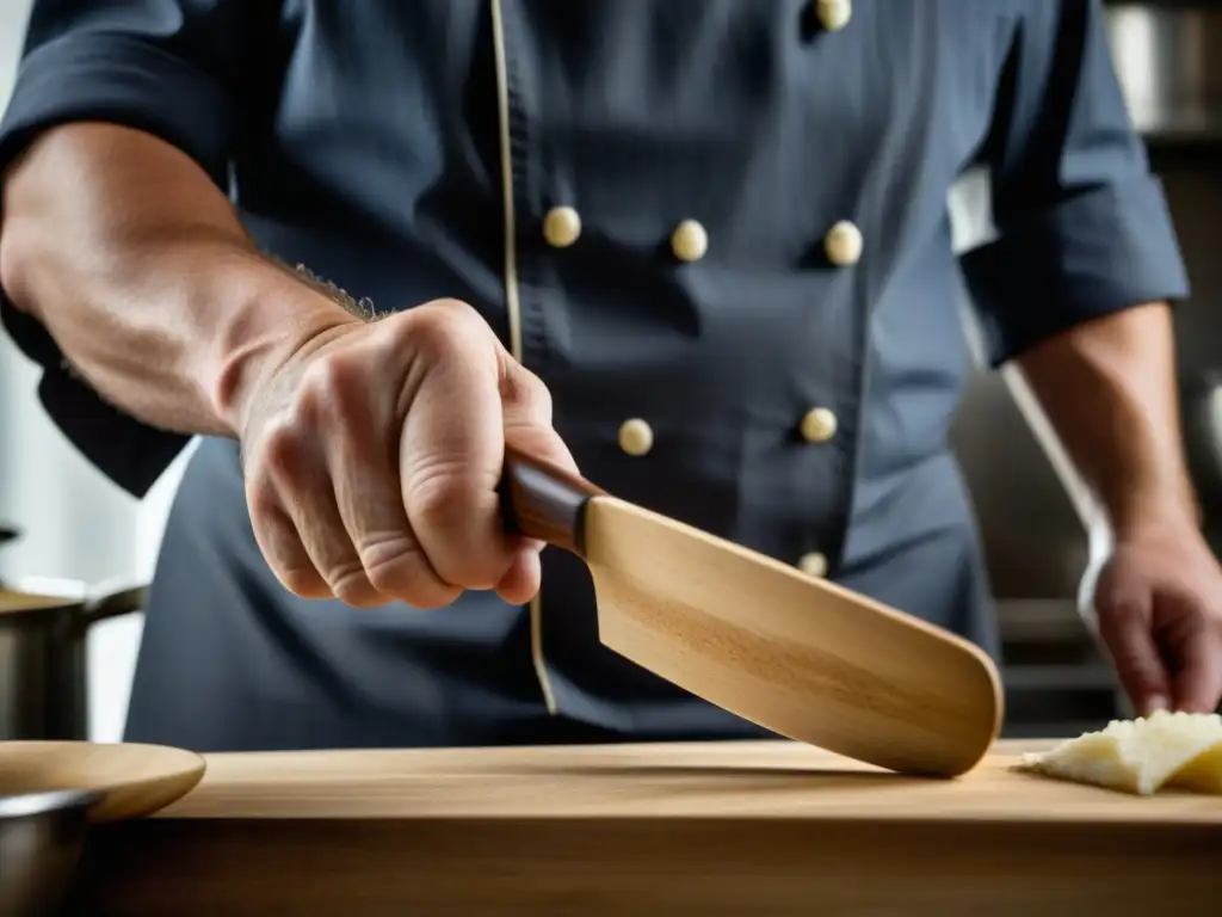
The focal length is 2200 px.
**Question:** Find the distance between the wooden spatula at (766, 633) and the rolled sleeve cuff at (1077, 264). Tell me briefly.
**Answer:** I'd say 53.6 centimeters.

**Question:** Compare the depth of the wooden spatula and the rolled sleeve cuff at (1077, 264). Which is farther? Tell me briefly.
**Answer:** Farther: the rolled sleeve cuff

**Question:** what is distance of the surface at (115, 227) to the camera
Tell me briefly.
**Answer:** I'd estimate 101.1 centimeters.

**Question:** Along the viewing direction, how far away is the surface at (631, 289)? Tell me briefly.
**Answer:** 112.1 centimeters or so.

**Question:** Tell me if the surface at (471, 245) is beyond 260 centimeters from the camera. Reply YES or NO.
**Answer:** NO.

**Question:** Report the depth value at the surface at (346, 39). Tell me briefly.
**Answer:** Approximately 111.7 centimeters.

